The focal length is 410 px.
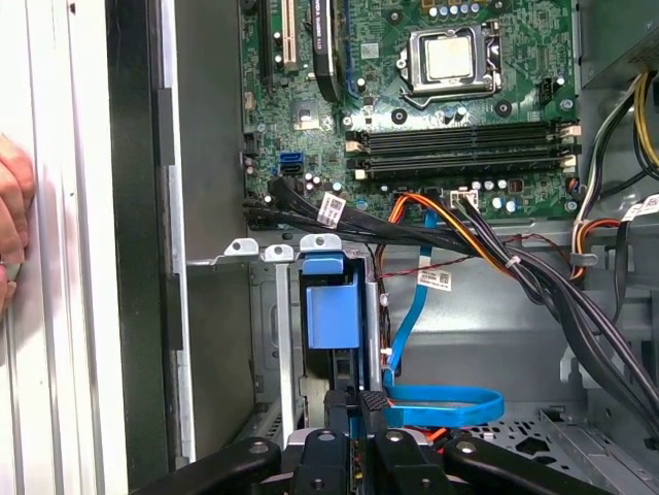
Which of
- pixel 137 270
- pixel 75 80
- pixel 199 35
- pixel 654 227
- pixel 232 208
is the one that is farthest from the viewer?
pixel 75 80

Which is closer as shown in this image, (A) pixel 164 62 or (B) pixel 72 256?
(A) pixel 164 62

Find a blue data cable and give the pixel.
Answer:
[443,396]

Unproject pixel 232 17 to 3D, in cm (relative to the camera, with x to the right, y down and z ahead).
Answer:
(-7.2, -17.8, 30.5)

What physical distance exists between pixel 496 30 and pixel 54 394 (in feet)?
1.558

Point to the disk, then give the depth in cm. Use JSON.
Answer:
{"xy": [332, 315], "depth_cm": 17.1}

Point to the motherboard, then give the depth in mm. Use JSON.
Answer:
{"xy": [412, 93], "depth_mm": 300}

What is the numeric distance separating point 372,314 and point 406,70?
207 mm

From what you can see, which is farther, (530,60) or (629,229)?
(530,60)

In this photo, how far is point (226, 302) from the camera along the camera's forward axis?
27.2cm

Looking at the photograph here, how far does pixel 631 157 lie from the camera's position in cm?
29.1

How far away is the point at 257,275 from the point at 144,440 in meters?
0.178

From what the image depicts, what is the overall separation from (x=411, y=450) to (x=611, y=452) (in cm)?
23.0

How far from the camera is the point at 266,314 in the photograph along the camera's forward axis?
0.331m

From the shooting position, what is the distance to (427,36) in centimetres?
29.9

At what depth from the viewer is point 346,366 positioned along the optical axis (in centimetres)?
17.6

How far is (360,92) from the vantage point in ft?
1.007

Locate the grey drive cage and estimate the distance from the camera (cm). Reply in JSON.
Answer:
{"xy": [285, 340], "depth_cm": 17.6}

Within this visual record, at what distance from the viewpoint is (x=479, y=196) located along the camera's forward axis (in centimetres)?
29.5

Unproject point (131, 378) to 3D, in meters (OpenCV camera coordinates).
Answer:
(-0.080, 0.051, 0.164)

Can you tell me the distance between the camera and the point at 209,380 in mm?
232
